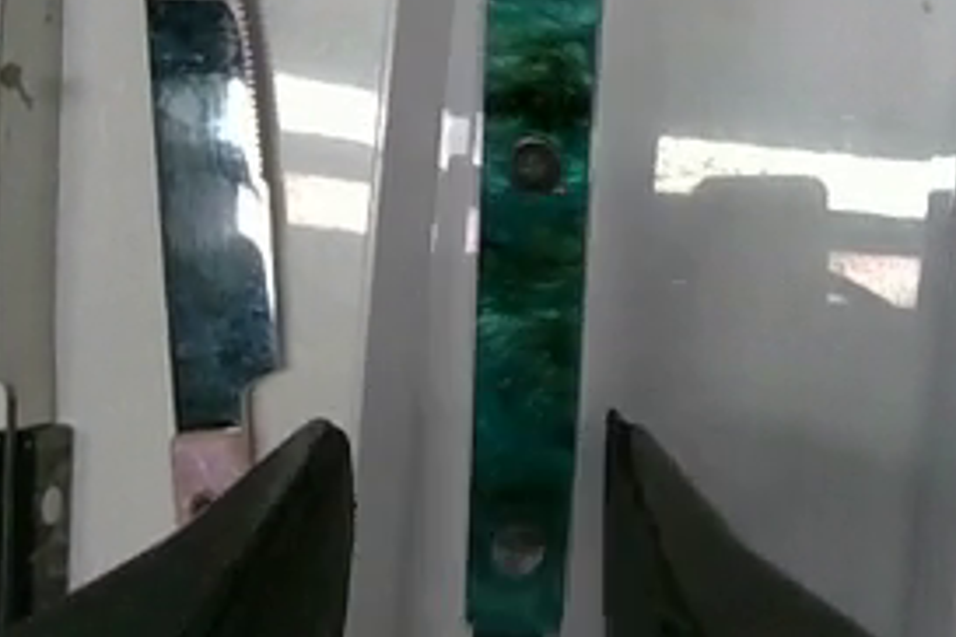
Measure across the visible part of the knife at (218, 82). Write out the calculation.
True size ≈ 1.7 cm
Edge pixels: (152, 87), (260, 80)
Size in pixels = sqrt((260 - 152)^2 + (87 - 80)^2) = 108 px
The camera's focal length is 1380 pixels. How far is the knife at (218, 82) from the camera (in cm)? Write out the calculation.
Distance = focal length * true size / size in pixels = 1380 * 1.7 / 108 = 21.7 cm
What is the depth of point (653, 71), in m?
0.205
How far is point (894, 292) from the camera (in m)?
0.201
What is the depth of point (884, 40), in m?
0.200
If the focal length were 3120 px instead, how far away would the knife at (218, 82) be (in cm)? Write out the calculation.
Distance = focal length * true size / size in pixels = 3120 * 1.7 / 108 = 49.1 cm
